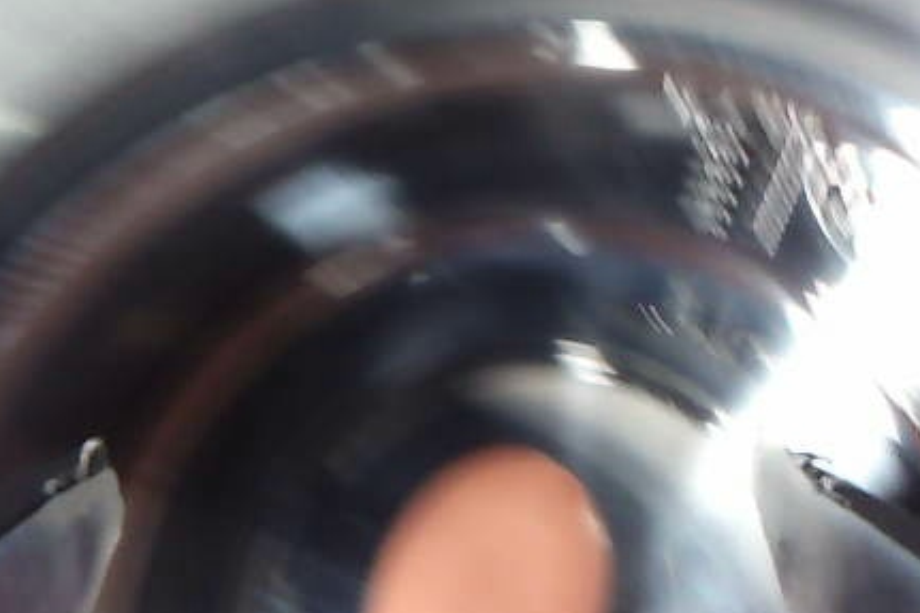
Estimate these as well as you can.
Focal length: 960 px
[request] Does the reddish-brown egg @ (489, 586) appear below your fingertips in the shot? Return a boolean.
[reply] True
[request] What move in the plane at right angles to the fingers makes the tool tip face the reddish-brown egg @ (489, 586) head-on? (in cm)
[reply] 0.9 cm to the right, then 4.0 cm down
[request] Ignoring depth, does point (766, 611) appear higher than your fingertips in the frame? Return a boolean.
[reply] False
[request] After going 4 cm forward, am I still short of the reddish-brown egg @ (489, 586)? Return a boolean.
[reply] False
